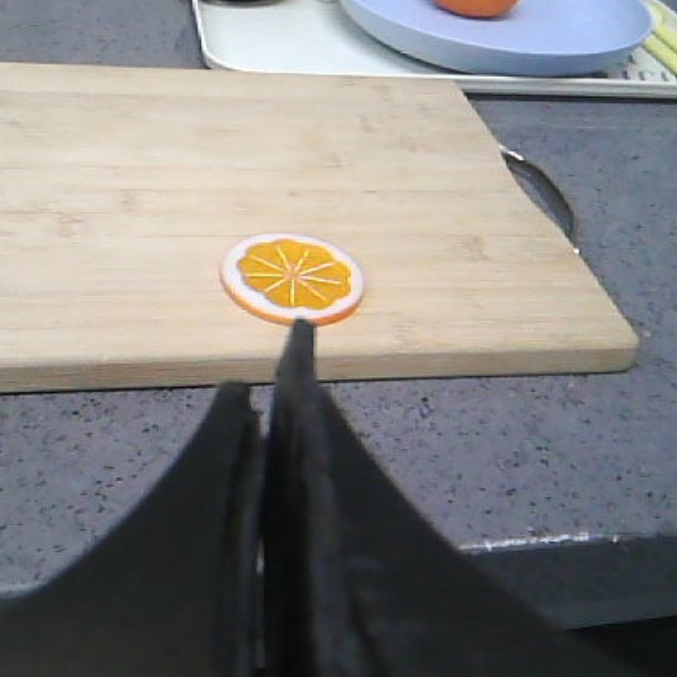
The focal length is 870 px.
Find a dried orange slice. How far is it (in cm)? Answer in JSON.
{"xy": [285, 278], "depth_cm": 34.9}
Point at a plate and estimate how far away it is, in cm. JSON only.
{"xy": [574, 22], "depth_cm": 65.5}
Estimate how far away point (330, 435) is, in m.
0.102
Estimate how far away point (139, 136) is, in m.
0.436
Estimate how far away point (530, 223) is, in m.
0.411
